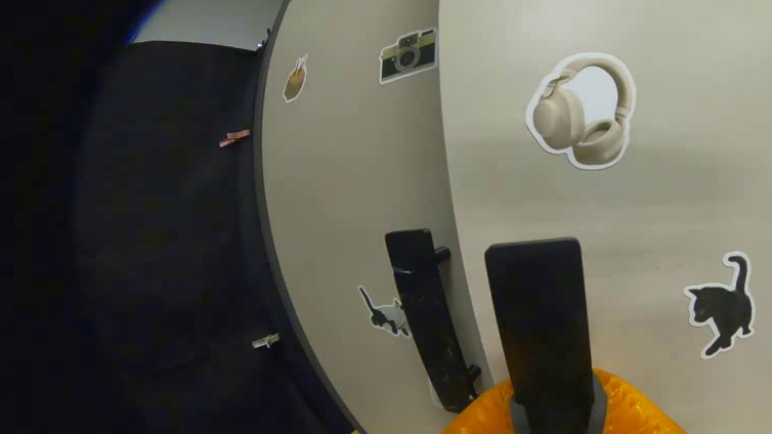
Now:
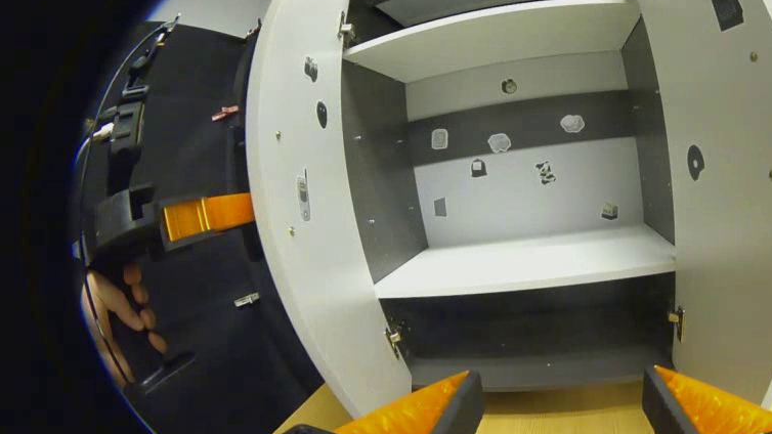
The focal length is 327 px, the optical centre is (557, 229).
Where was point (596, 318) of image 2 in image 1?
hidden
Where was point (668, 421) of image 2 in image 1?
on the gripper
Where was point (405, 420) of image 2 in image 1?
moved
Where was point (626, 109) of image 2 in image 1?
hidden
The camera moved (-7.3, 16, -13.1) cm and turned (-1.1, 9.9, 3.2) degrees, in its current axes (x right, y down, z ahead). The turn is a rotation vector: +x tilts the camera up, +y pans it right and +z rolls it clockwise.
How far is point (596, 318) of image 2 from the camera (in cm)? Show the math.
Same point in image 1: hidden, so can't triangulate
Depth ≈ 69.8 cm
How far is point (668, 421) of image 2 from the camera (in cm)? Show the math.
Same point in image 1: it moves with the camera, so can't triangulate
Depth ≈ 10.4 cm
